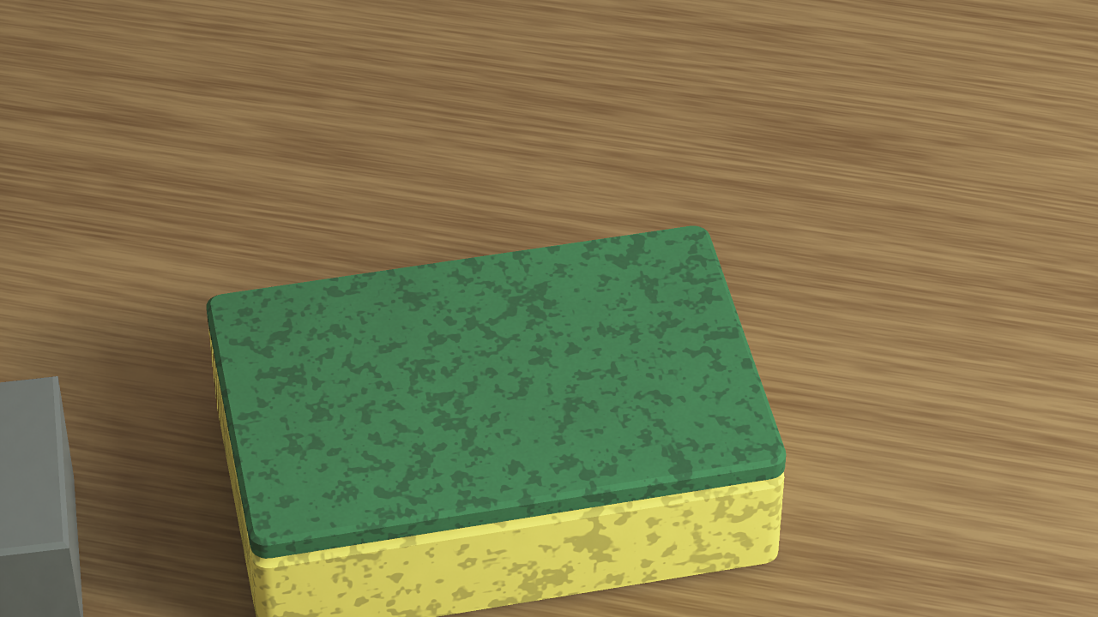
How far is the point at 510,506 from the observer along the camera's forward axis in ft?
2.110

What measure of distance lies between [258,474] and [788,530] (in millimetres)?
116

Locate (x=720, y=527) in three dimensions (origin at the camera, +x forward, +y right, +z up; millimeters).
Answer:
(662, 36, -45)

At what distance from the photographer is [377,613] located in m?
0.658

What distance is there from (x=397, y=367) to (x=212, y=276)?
8.3 centimetres

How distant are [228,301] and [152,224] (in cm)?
7.2

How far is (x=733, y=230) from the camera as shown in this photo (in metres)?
0.747

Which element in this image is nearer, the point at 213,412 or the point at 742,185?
the point at 213,412

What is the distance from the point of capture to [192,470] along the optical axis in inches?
27.32

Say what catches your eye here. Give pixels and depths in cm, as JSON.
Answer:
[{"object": "sponge", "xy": [495, 429], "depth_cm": 65.7}]

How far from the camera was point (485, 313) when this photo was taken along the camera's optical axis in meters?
0.680

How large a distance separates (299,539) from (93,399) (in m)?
0.092

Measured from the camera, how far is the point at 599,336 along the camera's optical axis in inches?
26.59

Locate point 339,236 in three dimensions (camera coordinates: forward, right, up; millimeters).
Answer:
(745, -49, 17)

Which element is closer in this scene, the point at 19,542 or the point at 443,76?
the point at 19,542

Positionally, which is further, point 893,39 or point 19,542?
point 893,39

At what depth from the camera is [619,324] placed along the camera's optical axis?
67.8 centimetres

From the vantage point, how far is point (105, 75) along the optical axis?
0.785 m
